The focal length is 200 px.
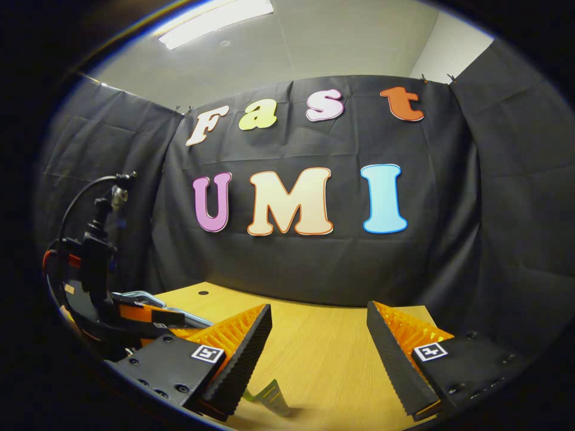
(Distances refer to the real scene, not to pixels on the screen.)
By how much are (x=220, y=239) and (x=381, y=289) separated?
0.71 meters

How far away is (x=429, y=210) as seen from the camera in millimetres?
583

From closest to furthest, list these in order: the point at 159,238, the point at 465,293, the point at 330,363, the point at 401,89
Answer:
the point at 330,363 < the point at 465,293 < the point at 401,89 < the point at 159,238

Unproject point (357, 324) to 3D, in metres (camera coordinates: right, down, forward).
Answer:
(0.218, 0.418, 0.511)

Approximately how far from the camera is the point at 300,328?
519 mm

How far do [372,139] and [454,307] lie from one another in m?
0.94

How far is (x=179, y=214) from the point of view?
92.1 cm

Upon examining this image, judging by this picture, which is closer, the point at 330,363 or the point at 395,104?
the point at 330,363

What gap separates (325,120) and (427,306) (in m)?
1.05

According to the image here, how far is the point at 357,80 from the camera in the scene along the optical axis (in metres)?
0.73

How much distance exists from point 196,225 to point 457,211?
1.18 metres

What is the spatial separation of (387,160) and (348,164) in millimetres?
163

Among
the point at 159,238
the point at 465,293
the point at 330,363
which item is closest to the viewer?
the point at 330,363

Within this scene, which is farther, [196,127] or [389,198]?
[196,127]

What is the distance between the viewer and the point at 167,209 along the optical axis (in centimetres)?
97.1

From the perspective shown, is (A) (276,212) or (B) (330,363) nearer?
(B) (330,363)

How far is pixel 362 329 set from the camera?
1.574 ft

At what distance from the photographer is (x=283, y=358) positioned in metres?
0.37

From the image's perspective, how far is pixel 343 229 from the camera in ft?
2.24

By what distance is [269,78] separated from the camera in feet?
3.22

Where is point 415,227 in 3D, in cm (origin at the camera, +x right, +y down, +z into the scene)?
(47.4, 4.8, 59.7)

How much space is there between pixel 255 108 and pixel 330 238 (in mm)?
888

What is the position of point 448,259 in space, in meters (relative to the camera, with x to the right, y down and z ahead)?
(0.644, 0.204, 0.554)
